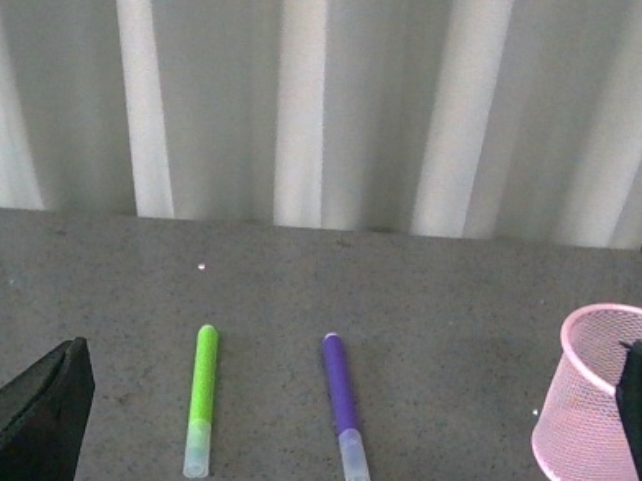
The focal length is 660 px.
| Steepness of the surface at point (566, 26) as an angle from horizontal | 86° |
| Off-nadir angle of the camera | 58° |
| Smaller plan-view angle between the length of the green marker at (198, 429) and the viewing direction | 7° |
